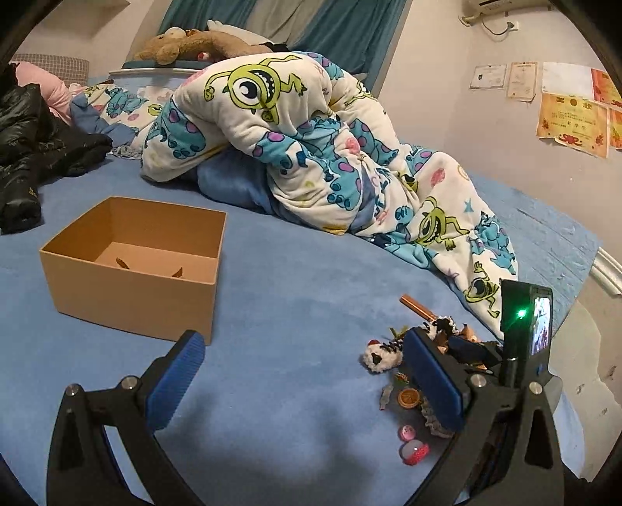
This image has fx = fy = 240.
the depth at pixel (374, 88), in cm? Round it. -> 103cm.
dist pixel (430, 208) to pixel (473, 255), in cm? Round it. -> 20cm.
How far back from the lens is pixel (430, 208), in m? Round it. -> 0.65m.
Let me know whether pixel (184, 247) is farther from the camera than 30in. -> No.
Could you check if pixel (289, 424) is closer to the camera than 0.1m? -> No.
